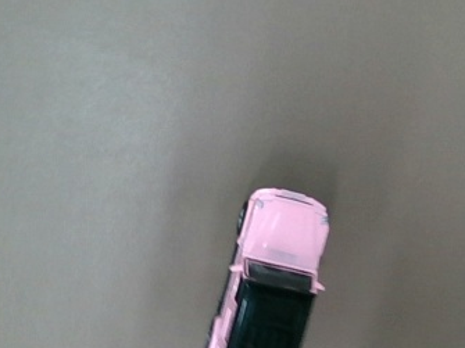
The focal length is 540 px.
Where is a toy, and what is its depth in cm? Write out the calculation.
Position in the image: (253, 344)
Endpoints: (226, 289), (309, 311)
Apparent size = sqrt((309 - 226)**2 + (311 - 289)**2) = 86 px
Physical size ~ 5.0 cm
Depth = focal length * physical size / apparent size = 540 * 5.0 / 86 = 31.4 cm
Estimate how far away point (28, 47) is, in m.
0.302
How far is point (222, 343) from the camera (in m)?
0.308
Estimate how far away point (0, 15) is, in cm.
29.7
